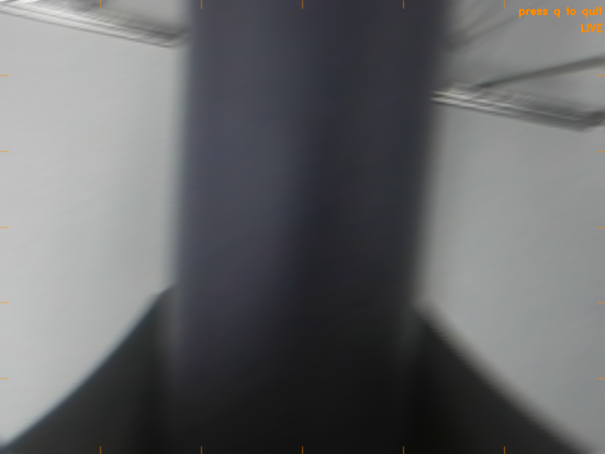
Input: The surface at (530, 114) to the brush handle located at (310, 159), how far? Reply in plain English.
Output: The distance is about 14.9 cm.
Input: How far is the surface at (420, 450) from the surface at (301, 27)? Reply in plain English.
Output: That's roughly 5.1 cm.
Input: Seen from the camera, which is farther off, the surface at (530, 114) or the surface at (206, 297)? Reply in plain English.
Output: The surface at (530, 114) is further away.
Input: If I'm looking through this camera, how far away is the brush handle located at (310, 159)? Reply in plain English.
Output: Looks like 8.2 cm.
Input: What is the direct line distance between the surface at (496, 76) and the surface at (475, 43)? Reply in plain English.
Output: Best guess: 1.1 cm.
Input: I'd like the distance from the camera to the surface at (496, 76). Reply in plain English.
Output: Around 21.1 cm.
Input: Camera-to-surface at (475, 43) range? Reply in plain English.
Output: I'd say 20.8 cm.
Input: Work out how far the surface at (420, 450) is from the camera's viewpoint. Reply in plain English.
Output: It's 9.1 cm away.
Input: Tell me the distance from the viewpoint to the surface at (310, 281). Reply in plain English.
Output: 8.4 cm, roughly.
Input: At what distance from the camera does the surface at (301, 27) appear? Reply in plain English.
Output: The surface at (301, 27) sits about 7.9 cm away.
